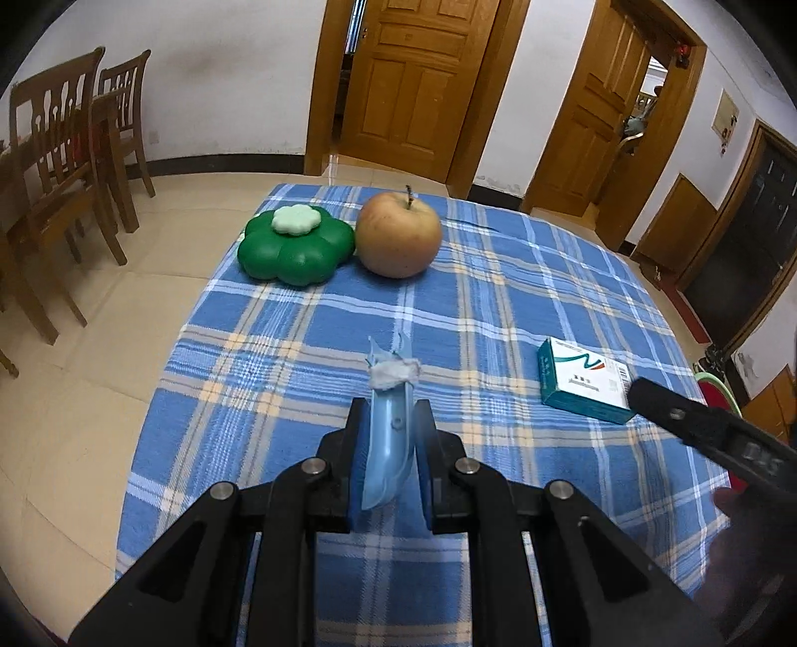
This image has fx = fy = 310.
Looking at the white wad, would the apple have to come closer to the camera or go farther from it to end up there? closer
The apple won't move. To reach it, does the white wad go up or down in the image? up
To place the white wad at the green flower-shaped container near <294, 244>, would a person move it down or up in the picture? up
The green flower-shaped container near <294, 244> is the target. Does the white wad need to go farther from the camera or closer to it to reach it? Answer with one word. farther
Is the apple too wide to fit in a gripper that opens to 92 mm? no
